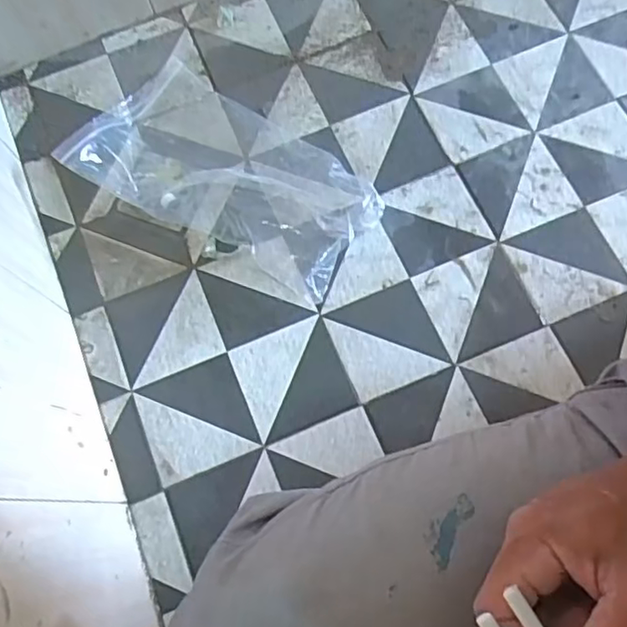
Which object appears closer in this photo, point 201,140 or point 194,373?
point 194,373

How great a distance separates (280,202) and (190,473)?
0.359 meters

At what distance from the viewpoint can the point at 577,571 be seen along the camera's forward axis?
27.5cm

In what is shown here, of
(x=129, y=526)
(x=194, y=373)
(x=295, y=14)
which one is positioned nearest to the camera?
(x=129, y=526)

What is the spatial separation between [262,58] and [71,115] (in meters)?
0.295

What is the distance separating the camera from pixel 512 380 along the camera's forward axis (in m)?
0.739

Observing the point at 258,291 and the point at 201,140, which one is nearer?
the point at 258,291

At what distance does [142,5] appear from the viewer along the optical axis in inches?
36.38

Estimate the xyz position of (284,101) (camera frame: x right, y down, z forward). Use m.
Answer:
(-0.042, -0.308, 0.891)

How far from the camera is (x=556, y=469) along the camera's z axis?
38.0cm

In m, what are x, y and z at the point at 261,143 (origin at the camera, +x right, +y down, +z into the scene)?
(-0.074, -0.241, 0.868)

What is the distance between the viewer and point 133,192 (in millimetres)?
846

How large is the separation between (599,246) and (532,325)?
144 mm

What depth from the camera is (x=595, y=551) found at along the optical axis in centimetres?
26.9

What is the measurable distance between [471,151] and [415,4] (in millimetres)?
270

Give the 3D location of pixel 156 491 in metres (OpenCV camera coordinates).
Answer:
(-0.183, 0.208, 0.717)

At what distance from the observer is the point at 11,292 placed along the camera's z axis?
62.9 centimetres

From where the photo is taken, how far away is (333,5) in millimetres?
949

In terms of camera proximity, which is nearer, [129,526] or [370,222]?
[129,526]

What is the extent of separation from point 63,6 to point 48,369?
1.822 feet

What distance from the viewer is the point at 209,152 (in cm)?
87.6

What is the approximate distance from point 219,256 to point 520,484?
0.539 metres

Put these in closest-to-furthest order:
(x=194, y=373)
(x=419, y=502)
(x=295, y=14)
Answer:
(x=419, y=502) < (x=194, y=373) < (x=295, y=14)
